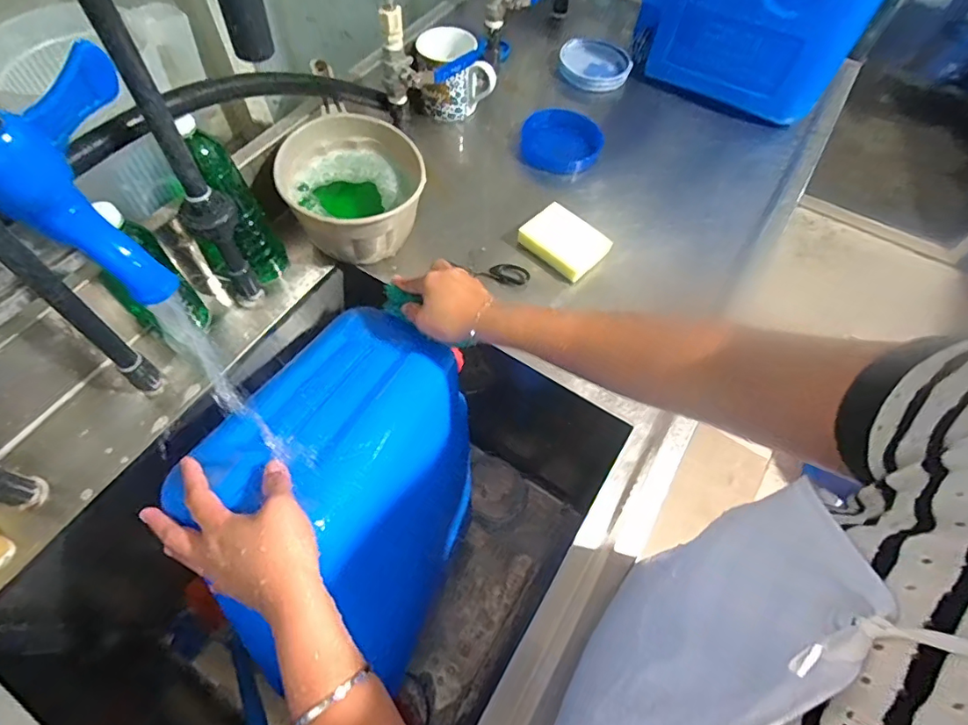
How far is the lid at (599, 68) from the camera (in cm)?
89.3
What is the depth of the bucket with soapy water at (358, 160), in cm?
65.6
